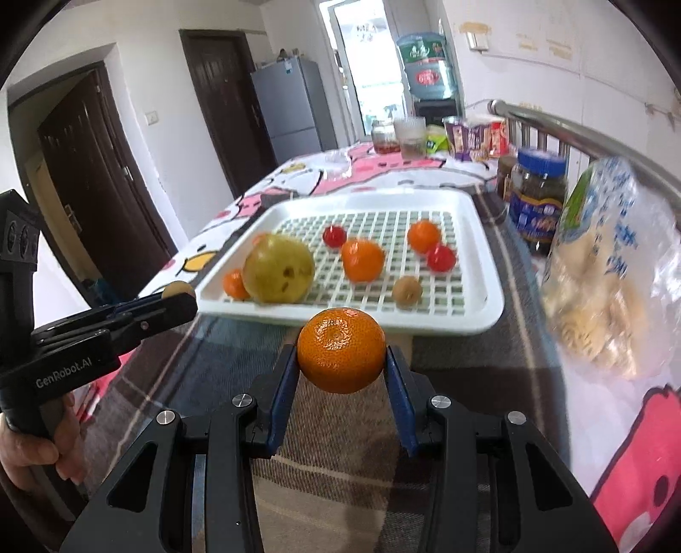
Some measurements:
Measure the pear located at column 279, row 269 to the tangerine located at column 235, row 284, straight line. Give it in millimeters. 74
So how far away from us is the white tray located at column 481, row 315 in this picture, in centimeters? 17.1
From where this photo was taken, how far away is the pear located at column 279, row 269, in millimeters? 224
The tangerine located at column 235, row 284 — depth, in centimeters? 26.6
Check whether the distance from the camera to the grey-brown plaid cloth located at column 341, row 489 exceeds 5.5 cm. Yes.
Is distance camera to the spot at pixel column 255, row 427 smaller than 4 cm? No.
